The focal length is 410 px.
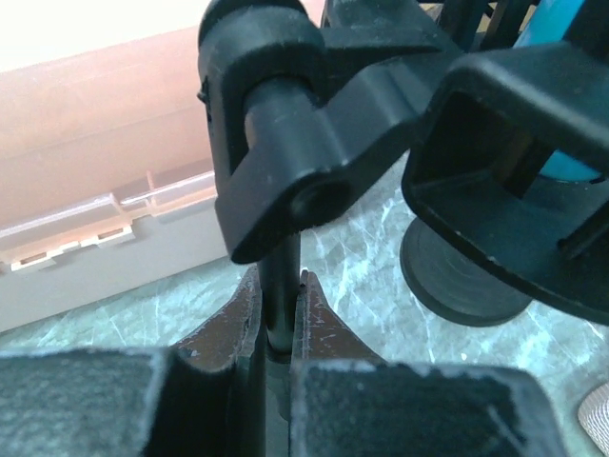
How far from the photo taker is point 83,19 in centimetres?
17.4

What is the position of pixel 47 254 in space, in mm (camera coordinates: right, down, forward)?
(-144, 15, 228)

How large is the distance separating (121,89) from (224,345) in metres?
0.16

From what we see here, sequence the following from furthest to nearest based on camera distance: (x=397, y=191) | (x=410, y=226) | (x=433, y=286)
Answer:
(x=397, y=191), (x=410, y=226), (x=433, y=286)

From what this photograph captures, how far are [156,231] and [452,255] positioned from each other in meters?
0.22

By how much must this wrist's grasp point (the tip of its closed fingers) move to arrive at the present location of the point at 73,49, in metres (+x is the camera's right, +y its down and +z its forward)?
(-0.092, -0.095, 0.024)

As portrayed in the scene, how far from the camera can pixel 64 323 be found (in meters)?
0.32

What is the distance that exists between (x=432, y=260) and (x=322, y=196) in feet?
0.91

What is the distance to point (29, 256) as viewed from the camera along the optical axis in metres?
0.23

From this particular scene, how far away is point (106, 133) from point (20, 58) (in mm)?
46

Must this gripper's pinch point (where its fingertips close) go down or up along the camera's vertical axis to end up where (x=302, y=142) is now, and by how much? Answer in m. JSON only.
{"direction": "up", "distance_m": 0.031}

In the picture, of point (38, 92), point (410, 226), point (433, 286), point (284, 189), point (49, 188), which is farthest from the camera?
point (410, 226)

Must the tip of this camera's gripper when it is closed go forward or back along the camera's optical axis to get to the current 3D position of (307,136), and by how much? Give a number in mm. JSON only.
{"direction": "back", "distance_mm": 88}

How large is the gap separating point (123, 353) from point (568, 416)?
0.33 meters

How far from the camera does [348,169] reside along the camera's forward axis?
61 mm

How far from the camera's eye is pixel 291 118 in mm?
61

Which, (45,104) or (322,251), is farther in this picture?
(322,251)

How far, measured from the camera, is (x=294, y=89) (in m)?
0.06

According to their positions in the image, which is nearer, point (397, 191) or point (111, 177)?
point (111, 177)

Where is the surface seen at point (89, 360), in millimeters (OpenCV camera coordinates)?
(-18, 11, 34)

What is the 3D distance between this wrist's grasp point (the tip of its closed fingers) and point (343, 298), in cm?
18.3

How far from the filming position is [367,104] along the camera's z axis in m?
0.06

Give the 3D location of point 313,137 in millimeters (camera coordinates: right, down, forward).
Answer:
(1, -14, 61)

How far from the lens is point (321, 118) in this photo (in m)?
0.06

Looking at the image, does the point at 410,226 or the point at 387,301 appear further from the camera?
the point at 410,226

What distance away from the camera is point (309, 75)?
2.51 inches

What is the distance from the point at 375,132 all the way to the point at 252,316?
5.6 cm
